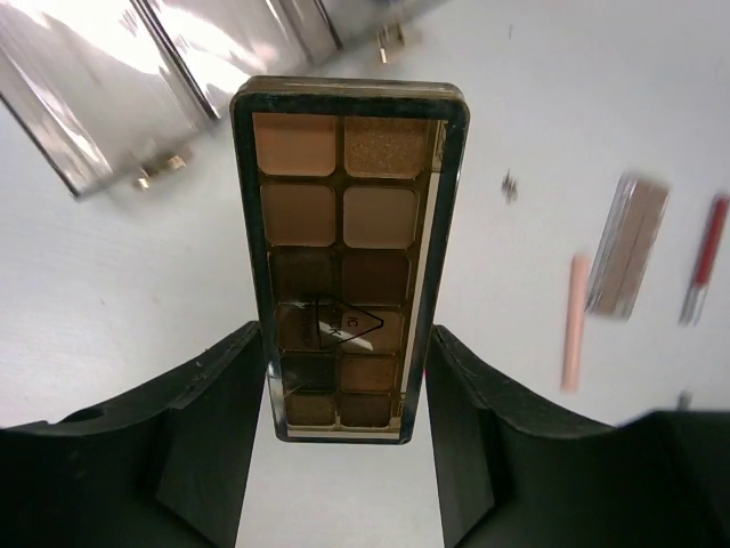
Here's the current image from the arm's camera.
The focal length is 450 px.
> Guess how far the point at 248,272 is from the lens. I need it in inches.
~12.2 inches
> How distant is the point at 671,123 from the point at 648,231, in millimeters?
~98 millimeters
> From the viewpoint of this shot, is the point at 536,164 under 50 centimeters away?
Yes
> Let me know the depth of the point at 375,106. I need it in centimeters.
~9.6 centimeters
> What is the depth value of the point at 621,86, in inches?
~14.6 inches
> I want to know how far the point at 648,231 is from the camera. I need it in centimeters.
~40.2 centimeters
